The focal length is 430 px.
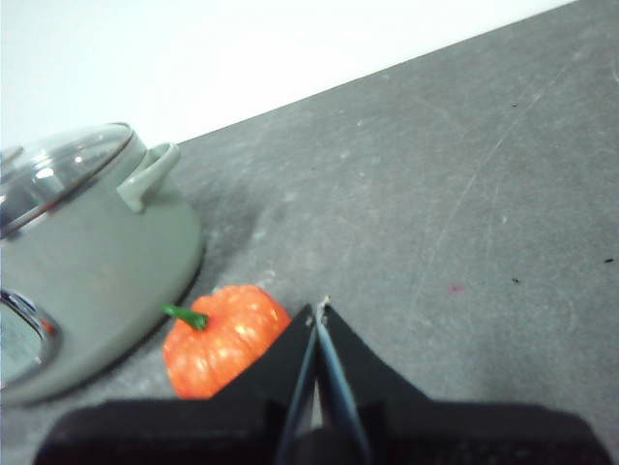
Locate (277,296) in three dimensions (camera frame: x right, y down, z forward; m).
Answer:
(-0.033, 0.053, 0.353)

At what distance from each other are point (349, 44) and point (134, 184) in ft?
1.64

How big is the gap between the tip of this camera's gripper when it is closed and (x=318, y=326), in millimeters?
22

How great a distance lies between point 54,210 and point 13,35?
63.2 cm

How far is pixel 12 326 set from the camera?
0.955 ft

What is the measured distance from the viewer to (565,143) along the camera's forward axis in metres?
0.37

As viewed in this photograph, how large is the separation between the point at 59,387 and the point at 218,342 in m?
0.17

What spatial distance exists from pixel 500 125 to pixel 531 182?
111 millimetres

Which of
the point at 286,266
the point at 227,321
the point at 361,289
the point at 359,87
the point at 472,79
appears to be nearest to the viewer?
the point at 227,321

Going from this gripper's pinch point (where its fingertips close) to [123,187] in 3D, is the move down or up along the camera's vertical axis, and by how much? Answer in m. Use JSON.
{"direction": "up", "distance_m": 0.059}

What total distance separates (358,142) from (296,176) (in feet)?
0.28

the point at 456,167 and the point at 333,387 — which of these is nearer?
the point at 333,387

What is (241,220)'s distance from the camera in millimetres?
485

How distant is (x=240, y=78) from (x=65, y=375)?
0.57 meters

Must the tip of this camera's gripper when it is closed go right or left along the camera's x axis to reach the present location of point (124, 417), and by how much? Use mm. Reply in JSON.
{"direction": "left", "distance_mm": 24}

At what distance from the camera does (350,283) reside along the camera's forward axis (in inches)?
13.04

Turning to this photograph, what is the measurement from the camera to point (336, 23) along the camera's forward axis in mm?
691

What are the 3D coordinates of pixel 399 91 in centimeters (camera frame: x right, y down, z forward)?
(11.5, -19.4, 60.9)

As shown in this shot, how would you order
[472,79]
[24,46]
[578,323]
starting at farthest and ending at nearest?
[24,46], [472,79], [578,323]

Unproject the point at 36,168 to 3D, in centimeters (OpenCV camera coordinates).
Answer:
(-25.4, -5.7, 39.6)

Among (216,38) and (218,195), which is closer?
(218,195)

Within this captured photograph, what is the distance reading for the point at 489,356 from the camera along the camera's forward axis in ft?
0.79

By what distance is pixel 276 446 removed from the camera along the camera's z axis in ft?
0.22

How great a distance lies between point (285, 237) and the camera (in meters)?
0.42

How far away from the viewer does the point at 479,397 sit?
8.85 inches

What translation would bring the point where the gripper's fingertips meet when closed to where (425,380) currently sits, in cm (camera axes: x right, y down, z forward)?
(6.0, 5.7, 11.0)
